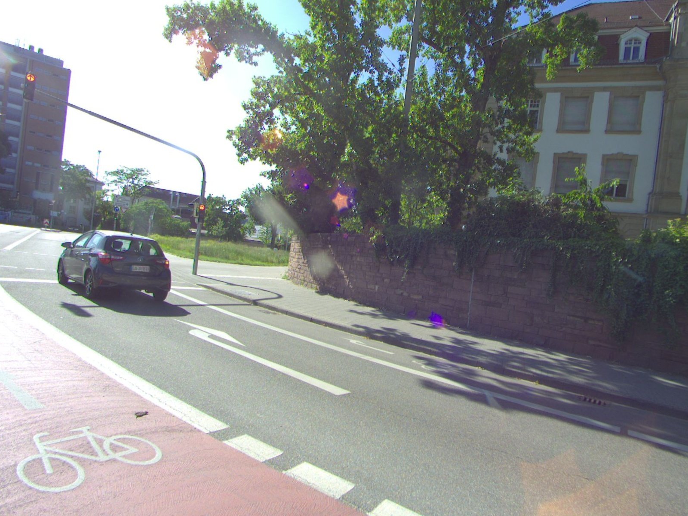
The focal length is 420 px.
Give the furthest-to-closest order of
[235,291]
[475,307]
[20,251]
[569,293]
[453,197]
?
[20,251] > [453,197] > [235,291] > [475,307] > [569,293]

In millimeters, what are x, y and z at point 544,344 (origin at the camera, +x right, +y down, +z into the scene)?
(4764, 1977, 9776)

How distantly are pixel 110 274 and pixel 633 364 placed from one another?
448 inches

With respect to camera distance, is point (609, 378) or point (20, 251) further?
point (20, 251)

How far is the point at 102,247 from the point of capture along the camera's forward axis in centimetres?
970

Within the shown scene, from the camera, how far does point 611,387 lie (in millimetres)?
6790

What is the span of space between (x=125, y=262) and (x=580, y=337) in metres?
10.4

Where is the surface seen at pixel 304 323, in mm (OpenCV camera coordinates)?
(-974, 1550, 10527)

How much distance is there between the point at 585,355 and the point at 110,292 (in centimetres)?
1159

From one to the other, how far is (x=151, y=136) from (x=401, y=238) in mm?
11361

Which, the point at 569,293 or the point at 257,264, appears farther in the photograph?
the point at 257,264

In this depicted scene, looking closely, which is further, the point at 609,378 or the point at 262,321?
the point at 262,321

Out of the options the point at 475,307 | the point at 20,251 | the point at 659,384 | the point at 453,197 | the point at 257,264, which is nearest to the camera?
the point at 659,384

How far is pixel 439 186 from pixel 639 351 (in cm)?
942

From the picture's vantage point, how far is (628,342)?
8.59 m

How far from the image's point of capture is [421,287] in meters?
12.6

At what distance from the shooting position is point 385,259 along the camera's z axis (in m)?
13.7

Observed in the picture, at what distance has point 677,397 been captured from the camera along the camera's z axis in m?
6.56

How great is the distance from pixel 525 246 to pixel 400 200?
6.16 meters

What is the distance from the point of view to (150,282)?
396 inches

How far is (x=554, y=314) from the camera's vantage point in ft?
31.9

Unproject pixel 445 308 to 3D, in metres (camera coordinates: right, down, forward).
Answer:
(2.89, 1.39, 11.88)

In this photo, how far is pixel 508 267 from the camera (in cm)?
1060
